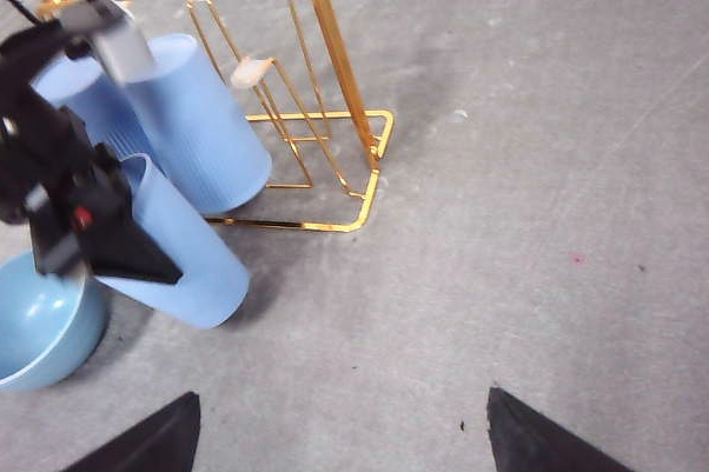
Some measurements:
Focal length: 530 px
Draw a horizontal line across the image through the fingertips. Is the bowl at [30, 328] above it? Yes.
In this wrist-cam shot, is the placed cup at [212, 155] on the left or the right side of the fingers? Left.
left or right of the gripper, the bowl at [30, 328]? Left.
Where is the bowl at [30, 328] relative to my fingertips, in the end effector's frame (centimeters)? Left by 26.2 cm / down by 12.8 cm / forward by 30.0 cm.
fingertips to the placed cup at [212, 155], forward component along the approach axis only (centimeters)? 28.3 cm.
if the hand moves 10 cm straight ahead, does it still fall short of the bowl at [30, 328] Yes.
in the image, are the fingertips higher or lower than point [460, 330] Lower.
